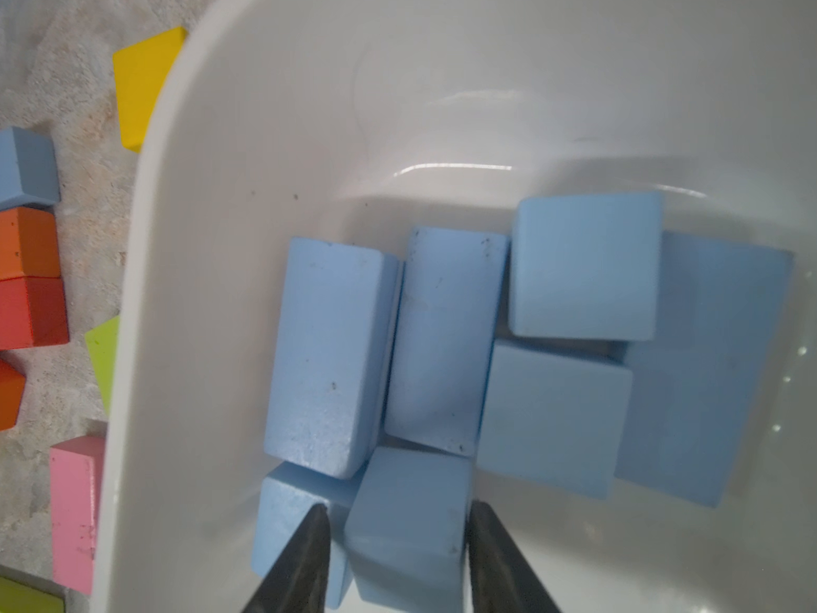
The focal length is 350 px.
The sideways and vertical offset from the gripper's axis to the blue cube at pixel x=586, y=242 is four centimetres right and seven centimetres up.
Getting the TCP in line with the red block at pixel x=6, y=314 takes nineteen centimetres left and two centimetres up.
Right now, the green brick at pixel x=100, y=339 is fourteen centimetres from the gripper tips.
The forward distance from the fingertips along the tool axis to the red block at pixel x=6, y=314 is nine centimetres.
